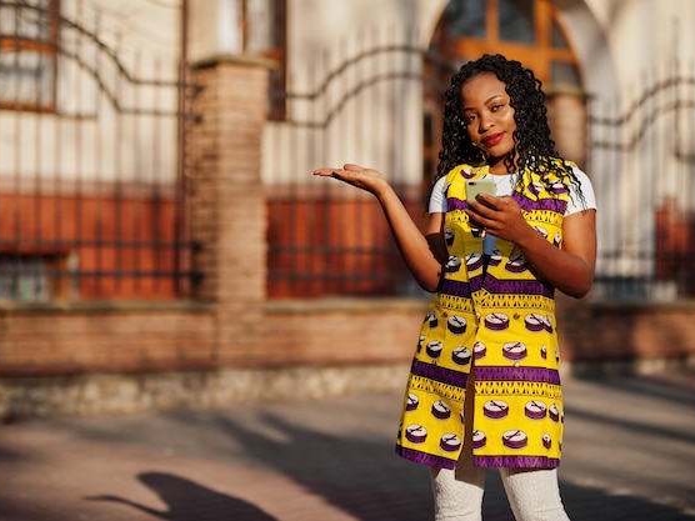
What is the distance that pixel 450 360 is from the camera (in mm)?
3711

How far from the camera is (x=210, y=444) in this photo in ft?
29.0

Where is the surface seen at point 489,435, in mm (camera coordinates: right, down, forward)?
(379, 467, 3653)

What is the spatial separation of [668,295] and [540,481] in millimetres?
11905

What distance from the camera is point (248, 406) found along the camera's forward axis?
1071cm

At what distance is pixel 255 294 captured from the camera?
1087 centimetres

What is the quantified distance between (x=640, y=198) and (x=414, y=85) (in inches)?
158

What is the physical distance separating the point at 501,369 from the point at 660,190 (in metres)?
15.1

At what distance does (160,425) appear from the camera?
31.7 ft

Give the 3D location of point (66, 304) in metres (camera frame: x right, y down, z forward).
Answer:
(-2.05, 0.32, 9.95)

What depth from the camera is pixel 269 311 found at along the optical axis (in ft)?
35.9

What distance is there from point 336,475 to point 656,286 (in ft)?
28.0

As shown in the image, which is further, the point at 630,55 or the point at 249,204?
the point at 630,55

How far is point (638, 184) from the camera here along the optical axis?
59.7ft

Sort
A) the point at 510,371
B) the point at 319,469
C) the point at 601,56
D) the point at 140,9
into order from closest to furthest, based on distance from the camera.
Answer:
the point at 510,371
the point at 319,469
the point at 140,9
the point at 601,56

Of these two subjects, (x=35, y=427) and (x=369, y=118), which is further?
(x=369, y=118)

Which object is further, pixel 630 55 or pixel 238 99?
pixel 630 55

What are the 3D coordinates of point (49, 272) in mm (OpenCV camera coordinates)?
(-2221, 93, 10172)

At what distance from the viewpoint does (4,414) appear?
31.7 feet

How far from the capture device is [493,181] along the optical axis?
3.52 metres

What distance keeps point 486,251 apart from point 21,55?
38.8 ft

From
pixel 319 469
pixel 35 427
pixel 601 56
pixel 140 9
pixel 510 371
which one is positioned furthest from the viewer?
pixel 601 56

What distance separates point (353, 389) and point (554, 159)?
7.82 meters
